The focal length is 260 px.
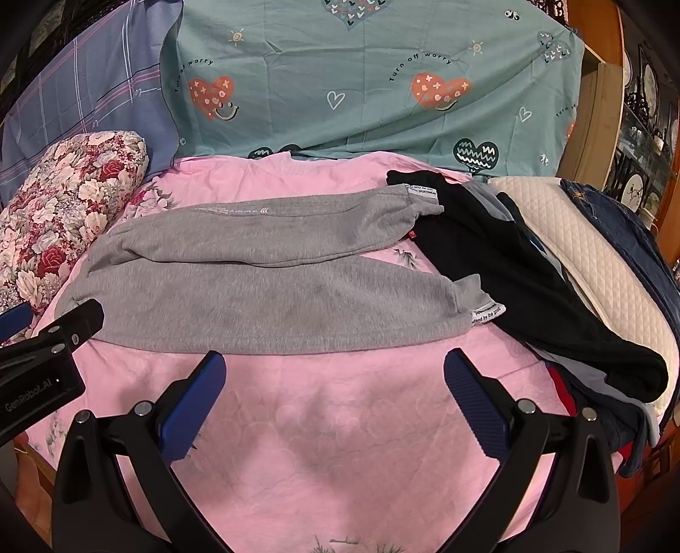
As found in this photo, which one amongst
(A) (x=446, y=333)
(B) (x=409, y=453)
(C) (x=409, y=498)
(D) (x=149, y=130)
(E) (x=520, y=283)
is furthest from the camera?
(D) (x=149, y=130)

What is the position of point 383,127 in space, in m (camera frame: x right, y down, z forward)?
(0.116, -0.369, 0.561)

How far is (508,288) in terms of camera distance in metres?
0.339

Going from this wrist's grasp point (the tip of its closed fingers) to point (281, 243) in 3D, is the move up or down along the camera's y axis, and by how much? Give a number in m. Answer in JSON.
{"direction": "up", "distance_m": 0.086}

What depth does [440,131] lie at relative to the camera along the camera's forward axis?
561mm

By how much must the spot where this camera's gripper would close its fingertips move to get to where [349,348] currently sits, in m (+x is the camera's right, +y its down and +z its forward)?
(0.014, 0.040, 0.151)

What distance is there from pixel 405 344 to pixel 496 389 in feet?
0.721

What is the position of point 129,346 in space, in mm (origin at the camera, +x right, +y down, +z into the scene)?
(-266, 88, 250)

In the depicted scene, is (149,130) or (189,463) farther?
(149,130)

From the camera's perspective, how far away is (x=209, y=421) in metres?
0.205

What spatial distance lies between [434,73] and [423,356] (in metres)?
0.615

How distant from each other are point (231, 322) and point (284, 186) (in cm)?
32.8

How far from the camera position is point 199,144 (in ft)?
2.052

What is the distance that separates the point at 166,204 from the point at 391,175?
0.499 metres

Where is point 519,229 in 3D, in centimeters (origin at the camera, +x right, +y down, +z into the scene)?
(29.6, -7.9, 34.4)

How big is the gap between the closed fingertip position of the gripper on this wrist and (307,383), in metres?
0.145

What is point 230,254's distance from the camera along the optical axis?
0.352 m

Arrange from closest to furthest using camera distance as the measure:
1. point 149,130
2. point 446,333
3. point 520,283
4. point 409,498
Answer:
point 409,498
point 446,333
point 520,283
point 149,130

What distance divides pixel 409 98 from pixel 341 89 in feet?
0.528

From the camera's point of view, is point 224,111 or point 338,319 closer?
point 338,319

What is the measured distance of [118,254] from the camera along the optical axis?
1.035 ft

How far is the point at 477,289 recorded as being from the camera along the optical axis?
1.099ft

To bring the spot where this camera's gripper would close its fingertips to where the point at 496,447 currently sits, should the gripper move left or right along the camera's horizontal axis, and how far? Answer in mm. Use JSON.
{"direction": "right", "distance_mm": 49}

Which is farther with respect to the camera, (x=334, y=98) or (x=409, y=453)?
(x=334, y=98)

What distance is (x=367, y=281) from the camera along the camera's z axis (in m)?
0.353

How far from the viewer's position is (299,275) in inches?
14.00

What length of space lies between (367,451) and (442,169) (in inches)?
24.51
